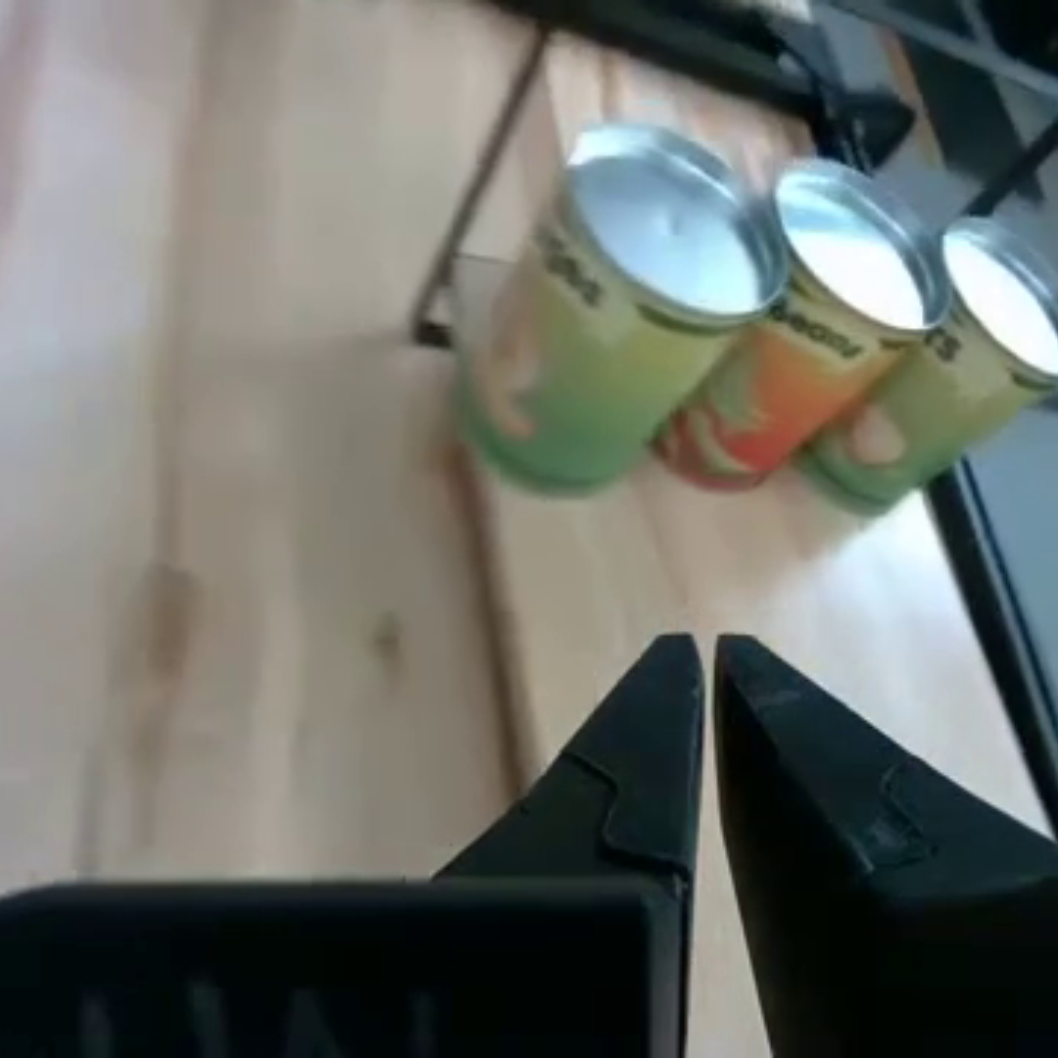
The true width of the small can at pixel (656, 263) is 6.0 cm.
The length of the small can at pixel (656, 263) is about 11.4 cm.
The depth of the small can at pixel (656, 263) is 24.5 cm.
